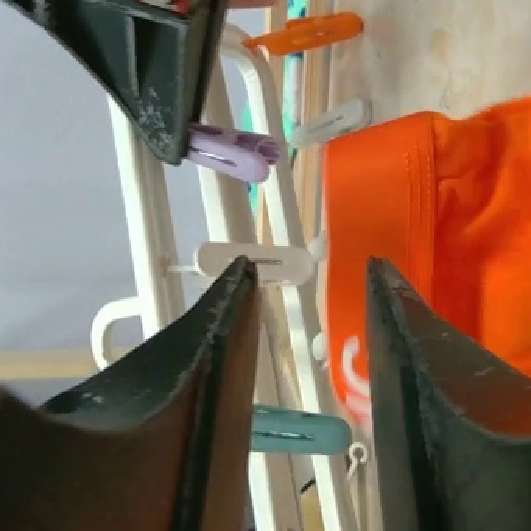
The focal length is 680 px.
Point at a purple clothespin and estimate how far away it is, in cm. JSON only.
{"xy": [234, 151], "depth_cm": 29.4}
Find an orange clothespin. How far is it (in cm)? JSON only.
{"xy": [312, 31], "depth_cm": 40.7}
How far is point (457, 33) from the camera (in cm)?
26.2
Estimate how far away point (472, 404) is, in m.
0.071
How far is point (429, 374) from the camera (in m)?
0.083
